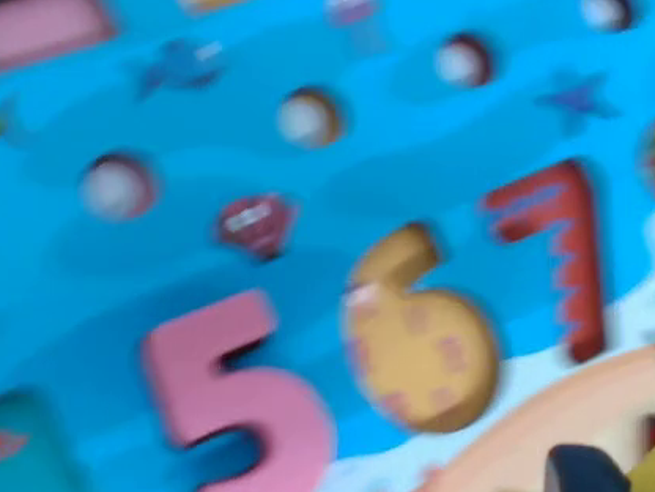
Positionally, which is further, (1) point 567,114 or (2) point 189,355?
(1) point 567,114

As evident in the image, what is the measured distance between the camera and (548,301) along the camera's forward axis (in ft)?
0.62

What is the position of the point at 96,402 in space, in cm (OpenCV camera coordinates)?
(-3.8, 2.6, 16.2)

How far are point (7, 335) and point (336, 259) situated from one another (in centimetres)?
5.8

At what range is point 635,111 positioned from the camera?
20.7 centimetres

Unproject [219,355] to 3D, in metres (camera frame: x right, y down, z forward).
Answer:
(-0.018, 0.019, 0.164)

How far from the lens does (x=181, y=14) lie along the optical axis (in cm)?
18.5

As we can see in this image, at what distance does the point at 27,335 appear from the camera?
6.38 inches

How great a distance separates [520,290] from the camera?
0.19 metres

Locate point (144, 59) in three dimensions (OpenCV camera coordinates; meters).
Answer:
(-0.033, -0.034, 0.180)

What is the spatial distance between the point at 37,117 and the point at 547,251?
0.10 meters

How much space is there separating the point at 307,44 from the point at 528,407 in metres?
0.08

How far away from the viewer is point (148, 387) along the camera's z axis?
0.17m

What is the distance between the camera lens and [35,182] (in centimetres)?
16.9

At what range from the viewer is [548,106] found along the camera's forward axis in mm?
201

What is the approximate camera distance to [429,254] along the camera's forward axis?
0.19 meters

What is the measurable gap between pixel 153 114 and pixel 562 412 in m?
0.10

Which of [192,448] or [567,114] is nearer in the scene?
[192,448]

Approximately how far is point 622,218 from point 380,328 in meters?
0.06

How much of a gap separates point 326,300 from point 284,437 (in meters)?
0.03
